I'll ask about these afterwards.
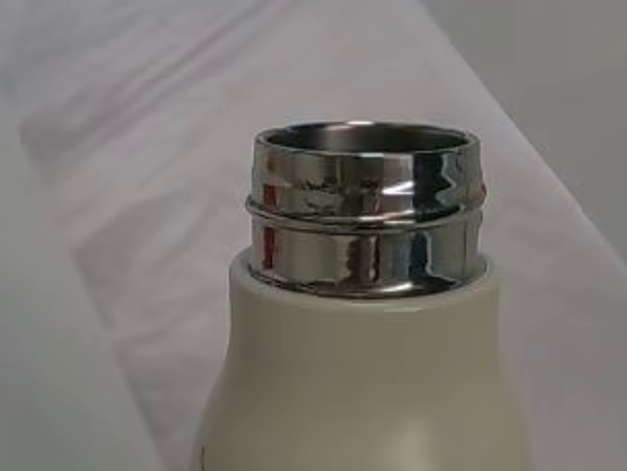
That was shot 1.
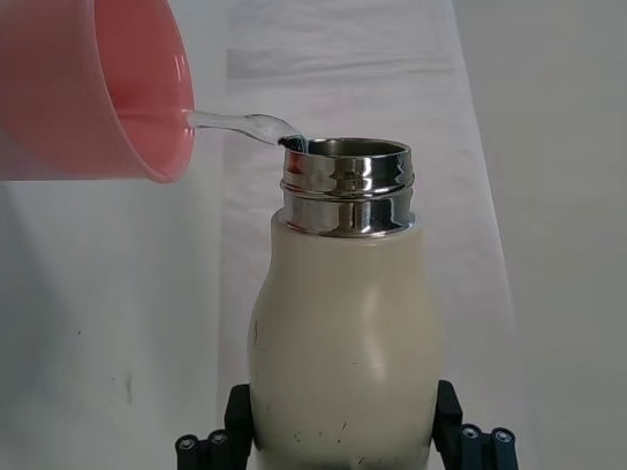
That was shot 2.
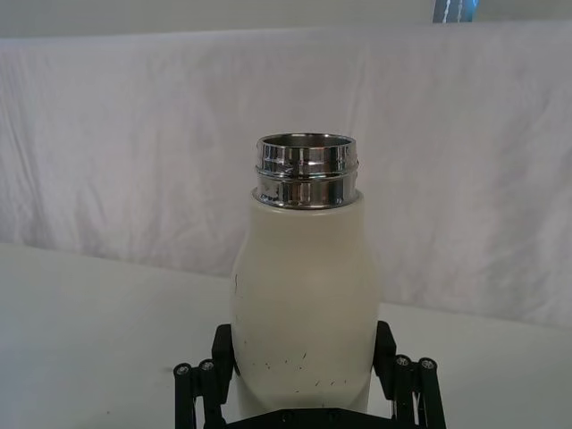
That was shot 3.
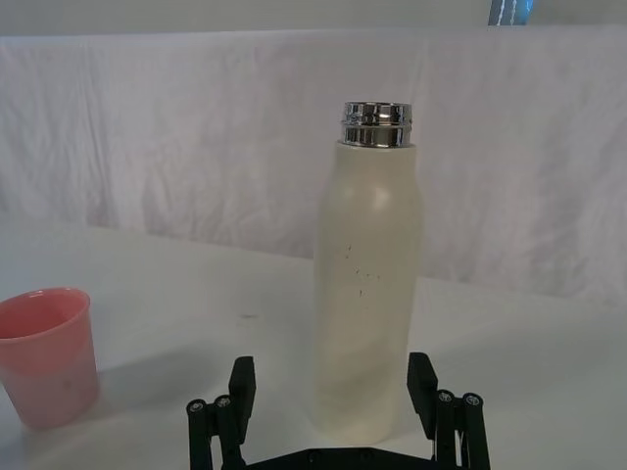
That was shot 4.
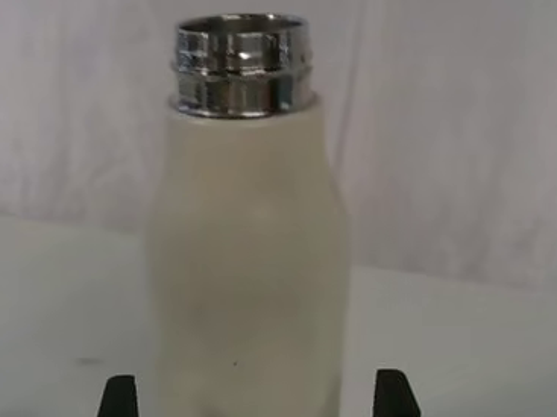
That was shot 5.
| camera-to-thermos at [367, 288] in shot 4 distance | 217 millimetres |
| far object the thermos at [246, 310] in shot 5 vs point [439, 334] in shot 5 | point [439, 334] in shot 5 |
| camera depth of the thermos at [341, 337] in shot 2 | 135 millimetres |
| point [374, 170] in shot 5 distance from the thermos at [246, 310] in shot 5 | 360 millimetres |
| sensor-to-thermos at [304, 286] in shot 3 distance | 133 millimetres |
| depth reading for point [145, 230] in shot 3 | 566 millimetres |
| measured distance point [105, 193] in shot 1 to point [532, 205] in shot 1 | 339 millimetres |
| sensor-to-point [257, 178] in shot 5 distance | 156 millimetres |
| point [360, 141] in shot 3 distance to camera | 423 millimetres |
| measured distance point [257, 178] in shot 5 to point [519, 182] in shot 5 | 381 millimetres |
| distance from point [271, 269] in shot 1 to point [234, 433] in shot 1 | 30 millimetres |
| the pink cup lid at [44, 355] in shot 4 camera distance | 253 millimetres |
